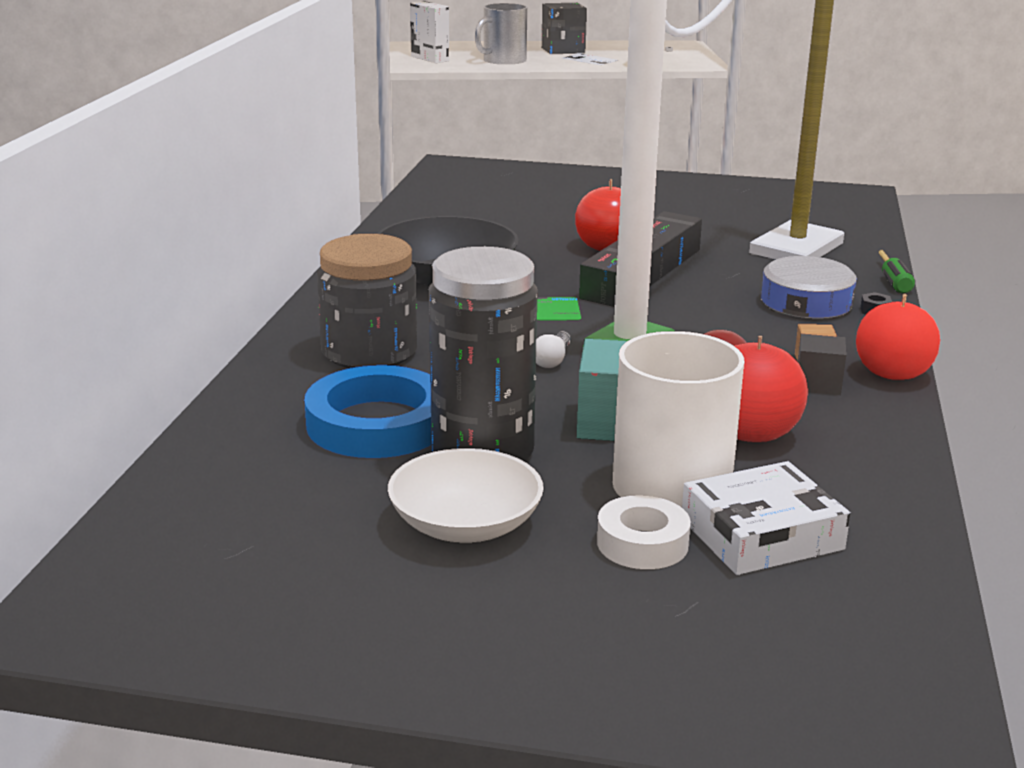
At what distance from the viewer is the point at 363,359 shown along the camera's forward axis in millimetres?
1087

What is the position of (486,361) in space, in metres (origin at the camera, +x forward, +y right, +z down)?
(0.897, -0.017, -0.015)

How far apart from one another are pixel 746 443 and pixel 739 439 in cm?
1.3

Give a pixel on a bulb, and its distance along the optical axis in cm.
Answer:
(551,349), 108.9 cm

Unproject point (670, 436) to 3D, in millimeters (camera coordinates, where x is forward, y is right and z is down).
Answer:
(869, 105, 35)

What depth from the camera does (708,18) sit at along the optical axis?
109.4cm

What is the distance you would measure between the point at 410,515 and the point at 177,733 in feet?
0.647

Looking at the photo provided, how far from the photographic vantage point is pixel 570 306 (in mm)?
1228

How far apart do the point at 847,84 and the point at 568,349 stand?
141.12 inches

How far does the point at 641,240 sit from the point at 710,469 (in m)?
0.270

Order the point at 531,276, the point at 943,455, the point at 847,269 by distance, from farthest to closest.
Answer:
the point at 847,269
the point at 943,455
the point at 531,276

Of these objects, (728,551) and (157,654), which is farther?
(728,551)

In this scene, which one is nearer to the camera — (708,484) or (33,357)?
(708,484)

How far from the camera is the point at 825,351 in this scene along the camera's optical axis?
1056 millimetres

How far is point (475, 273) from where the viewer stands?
34.96 inches

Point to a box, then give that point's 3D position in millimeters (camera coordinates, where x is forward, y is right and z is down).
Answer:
(598, 389), at (973, 64, 4)

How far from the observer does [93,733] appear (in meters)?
1.141

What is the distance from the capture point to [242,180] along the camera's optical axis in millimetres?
1348

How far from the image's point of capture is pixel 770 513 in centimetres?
84.3
